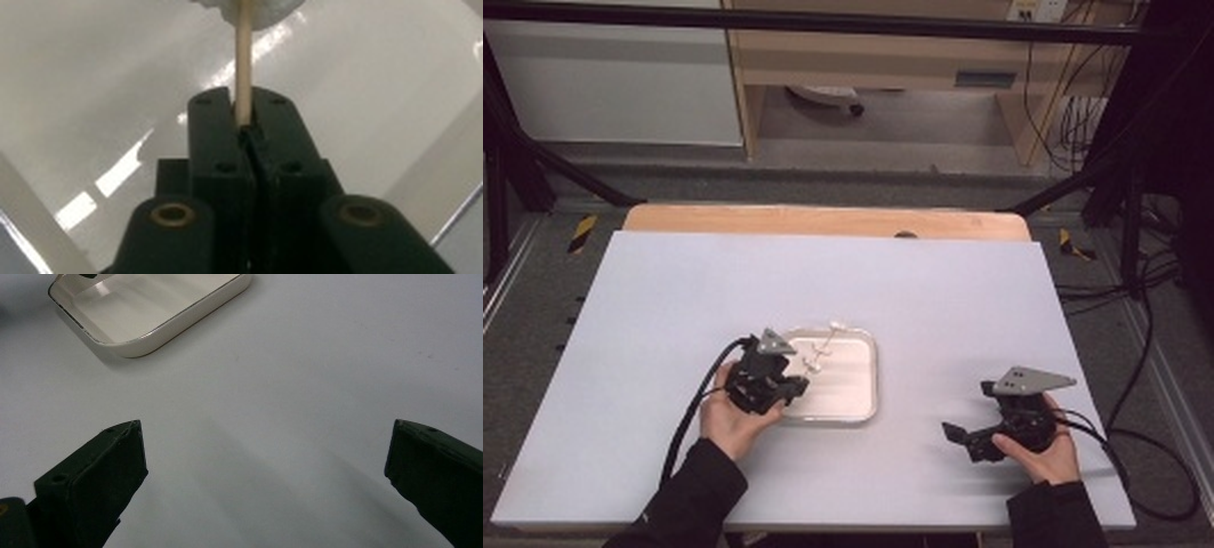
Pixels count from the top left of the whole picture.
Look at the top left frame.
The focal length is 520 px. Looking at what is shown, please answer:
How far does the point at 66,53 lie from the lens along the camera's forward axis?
0.131m

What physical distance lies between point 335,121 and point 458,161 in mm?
34

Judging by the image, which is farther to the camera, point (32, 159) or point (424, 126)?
point (424, 126)

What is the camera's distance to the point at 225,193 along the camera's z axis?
0.264ft

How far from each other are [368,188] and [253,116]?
2.08 inches

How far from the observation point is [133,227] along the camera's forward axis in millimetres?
69

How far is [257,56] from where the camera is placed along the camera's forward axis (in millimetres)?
144

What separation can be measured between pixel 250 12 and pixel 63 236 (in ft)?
0.214

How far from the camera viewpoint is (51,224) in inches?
4.54

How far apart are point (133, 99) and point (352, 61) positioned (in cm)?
6.3

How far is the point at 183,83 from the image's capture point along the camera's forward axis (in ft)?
0.446

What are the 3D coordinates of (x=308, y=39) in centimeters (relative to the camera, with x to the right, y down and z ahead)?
(1.9, -2.8, 14.9)

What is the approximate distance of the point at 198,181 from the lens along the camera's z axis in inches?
3.13

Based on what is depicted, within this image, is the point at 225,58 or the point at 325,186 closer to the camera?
the point at 325,186

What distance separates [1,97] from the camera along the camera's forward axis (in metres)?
0.123

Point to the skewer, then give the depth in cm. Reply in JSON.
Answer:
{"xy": [243, 39], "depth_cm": 9.6}

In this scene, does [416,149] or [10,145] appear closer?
[10,145]

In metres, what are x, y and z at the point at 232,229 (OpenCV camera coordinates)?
(-0.002, 0.014, 0.082)
